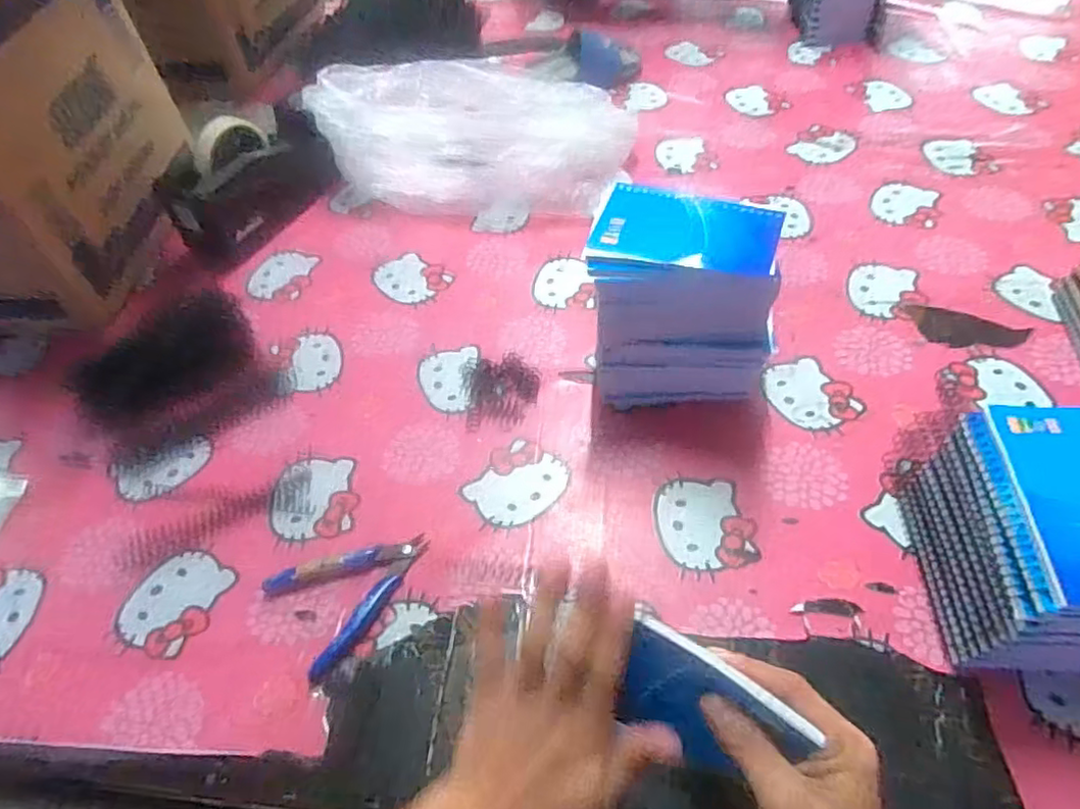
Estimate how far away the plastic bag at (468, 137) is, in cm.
80.3
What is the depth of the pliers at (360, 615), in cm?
48.8
